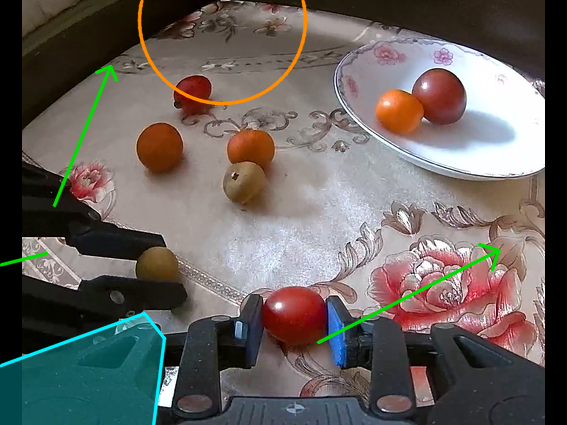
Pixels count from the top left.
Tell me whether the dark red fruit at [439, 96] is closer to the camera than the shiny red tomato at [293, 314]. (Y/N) N
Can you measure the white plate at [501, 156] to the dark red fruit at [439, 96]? 2.6 in
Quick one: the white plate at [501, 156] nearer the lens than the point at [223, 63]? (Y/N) Y
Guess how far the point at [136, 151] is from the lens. 10.1 in
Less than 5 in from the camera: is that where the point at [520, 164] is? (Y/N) N
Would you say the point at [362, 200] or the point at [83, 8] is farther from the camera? the point at [83, 8]
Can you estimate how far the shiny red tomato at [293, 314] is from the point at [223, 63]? 11.3 in
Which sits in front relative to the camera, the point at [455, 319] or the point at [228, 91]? the point at [455, 319]
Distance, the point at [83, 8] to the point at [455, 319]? 19.9 in
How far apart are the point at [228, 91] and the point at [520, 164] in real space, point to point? 9.9 in
